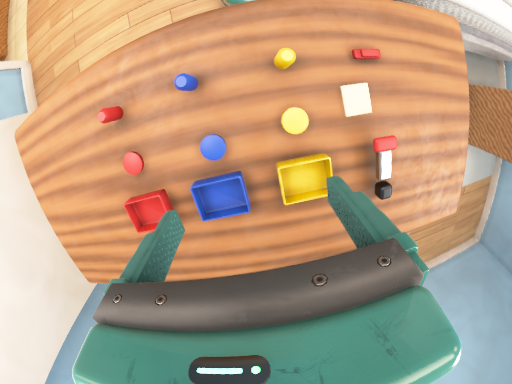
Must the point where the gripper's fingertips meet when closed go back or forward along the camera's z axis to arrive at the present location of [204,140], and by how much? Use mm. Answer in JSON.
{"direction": "forward", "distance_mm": 184}

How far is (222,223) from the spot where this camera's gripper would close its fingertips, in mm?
275

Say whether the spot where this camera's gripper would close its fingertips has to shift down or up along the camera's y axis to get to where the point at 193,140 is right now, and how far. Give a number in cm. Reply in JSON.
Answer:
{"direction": "up", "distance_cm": 9.7}

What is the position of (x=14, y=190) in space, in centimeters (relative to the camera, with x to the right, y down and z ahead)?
(-147.5, -0.9, 69.7)

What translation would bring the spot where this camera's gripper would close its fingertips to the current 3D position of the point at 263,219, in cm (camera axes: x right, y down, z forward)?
(1.8, 4.3, 26.0)

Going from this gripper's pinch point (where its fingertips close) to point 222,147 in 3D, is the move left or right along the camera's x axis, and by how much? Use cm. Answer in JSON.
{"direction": "left", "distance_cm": 5.1}

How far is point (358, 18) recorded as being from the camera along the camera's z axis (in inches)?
9.93

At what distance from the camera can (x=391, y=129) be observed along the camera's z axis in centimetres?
33.8

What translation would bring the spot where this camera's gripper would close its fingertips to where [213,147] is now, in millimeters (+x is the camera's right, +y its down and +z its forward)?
(-66, -83, 188)

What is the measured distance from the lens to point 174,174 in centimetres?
36.9

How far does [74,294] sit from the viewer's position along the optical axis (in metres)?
1.008

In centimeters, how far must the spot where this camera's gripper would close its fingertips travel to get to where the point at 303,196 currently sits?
23.8

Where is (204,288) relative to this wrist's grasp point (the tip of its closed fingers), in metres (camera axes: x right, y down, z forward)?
(-0.013, 0.020, -0.091)

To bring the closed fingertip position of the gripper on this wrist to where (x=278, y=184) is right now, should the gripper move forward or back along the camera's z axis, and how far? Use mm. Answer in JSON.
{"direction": "forward", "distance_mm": 230}

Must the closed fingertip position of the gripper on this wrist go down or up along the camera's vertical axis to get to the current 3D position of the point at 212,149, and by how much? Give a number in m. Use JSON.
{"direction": "up", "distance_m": 0.080}

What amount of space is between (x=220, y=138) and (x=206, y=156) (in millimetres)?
39

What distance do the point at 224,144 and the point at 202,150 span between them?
0.126 ft

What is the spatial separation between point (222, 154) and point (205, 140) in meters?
0.037

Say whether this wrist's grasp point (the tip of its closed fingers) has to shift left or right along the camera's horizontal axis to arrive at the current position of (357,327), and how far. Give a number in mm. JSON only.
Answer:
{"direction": "right", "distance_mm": 27}

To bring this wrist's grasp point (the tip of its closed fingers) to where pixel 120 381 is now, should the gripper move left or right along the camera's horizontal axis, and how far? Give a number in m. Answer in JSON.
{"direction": "left", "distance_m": 0.031}
